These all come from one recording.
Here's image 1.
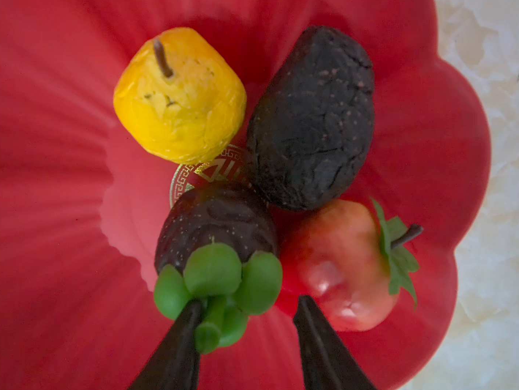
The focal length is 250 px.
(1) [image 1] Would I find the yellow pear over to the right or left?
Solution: left
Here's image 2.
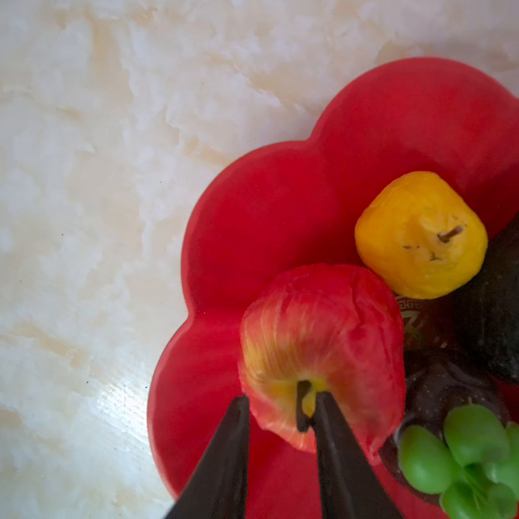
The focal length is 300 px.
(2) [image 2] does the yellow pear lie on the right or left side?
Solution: right
